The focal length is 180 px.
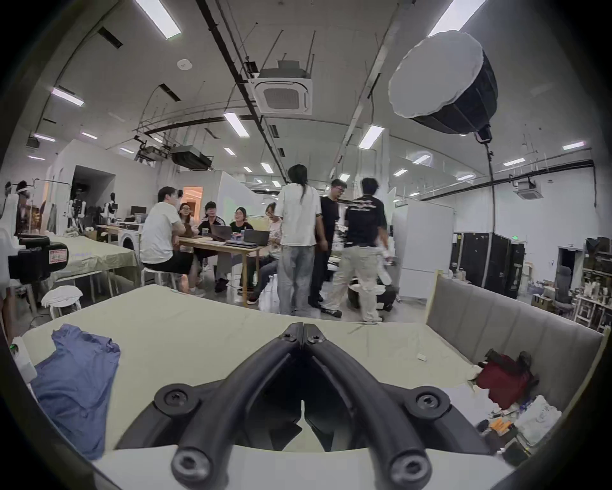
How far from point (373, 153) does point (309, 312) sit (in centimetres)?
567.1

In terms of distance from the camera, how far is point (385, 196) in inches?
216.84

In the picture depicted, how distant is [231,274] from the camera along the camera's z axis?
2.563m

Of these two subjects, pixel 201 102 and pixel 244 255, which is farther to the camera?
pixel 201 102

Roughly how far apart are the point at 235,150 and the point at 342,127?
4.894m

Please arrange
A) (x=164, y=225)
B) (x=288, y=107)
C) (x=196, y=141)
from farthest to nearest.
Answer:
(x=196, y=141), (x=288, y=107), (x=164, y=225)

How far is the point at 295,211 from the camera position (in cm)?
180.0

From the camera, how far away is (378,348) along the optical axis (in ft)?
2.408

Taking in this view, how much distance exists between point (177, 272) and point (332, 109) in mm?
5827

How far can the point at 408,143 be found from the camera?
555.5 cm

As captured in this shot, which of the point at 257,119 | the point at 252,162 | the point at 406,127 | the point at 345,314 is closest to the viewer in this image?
the point at 345,314

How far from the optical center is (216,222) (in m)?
2.702

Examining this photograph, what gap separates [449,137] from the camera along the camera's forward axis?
4.157 m

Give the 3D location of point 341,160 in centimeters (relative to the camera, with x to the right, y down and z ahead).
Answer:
(144.8, -343.6, 680.6)

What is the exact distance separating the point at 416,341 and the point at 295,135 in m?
7.668

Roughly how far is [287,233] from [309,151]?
6870mm

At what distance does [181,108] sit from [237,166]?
3732 mm

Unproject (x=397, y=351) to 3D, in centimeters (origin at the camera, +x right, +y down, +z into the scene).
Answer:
(43.4, 50.8, 70.0)

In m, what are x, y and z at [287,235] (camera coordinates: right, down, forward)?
(-0.186, -0.098, 1.834)

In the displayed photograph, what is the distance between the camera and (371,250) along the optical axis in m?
1.981

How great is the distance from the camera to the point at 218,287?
90.69 inches

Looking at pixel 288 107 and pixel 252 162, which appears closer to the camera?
pixel 288 107

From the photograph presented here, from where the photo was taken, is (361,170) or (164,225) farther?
(361,170)
